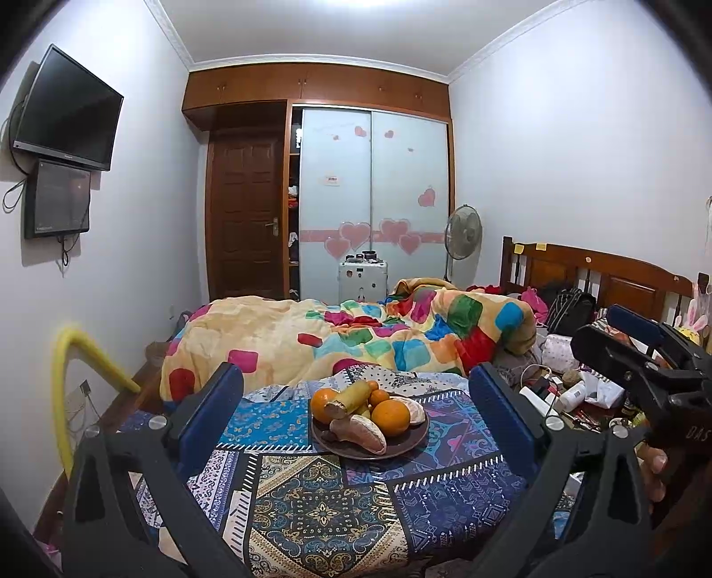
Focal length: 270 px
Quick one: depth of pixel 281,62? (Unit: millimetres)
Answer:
About 1767 mm
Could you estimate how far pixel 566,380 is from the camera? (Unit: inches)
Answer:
About 29.1 in
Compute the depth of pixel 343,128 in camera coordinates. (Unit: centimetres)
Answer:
About 208.7 cm
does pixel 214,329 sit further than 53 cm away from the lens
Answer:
Yep
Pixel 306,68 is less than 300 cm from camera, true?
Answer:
Yep
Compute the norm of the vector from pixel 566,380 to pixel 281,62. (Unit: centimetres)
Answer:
About 294.9 cm
